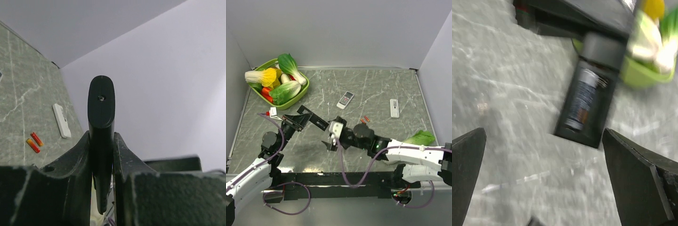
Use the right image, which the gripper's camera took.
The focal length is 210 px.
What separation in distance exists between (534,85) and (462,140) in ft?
1.019

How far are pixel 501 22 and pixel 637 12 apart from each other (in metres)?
0.369

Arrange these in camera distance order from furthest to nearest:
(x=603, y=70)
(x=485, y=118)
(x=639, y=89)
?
(x=639, y=89) > (x=485, y=118) > (x=603, y=70)

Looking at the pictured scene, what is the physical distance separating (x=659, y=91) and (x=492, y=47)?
45.5 cm

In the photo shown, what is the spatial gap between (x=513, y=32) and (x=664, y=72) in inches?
13.88

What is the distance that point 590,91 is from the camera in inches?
6.09

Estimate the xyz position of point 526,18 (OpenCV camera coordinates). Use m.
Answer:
(-0.032, -0.078, 0.168)

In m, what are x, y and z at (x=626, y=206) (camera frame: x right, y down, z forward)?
(0.031, 0.047, 0.107)

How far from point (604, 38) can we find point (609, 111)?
0.056 m

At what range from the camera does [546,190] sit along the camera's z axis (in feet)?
1.093

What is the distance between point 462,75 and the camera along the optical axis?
354 millimetres

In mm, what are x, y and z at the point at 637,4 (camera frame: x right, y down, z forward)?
(58, -86, 165)

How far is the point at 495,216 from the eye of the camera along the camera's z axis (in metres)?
0.286

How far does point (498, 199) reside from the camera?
297mm

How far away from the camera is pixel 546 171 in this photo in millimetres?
347

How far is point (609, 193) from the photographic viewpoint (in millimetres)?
382

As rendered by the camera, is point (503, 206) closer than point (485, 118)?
Yes

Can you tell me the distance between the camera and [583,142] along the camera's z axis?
0.503ft

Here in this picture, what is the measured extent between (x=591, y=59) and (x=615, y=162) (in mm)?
77

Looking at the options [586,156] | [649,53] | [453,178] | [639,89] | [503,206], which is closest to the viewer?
[453,178]

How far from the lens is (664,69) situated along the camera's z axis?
481 mm

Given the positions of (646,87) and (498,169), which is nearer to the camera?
(498,169)

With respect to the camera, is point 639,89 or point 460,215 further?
point 639,89
